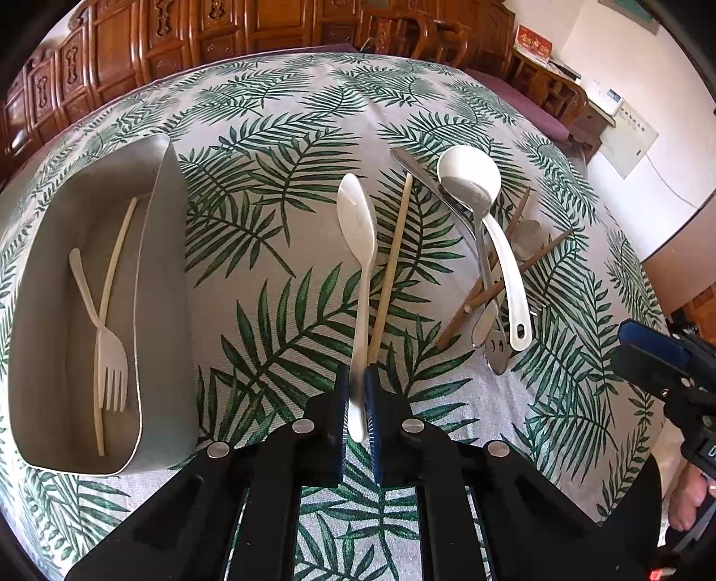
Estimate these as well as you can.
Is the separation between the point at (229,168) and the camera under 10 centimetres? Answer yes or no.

No

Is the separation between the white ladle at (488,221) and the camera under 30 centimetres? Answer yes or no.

Yes

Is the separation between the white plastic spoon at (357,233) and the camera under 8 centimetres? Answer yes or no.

No

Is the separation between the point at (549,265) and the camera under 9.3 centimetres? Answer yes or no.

No

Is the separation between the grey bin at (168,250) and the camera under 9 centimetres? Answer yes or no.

No

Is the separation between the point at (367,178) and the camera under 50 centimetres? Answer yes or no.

Yes

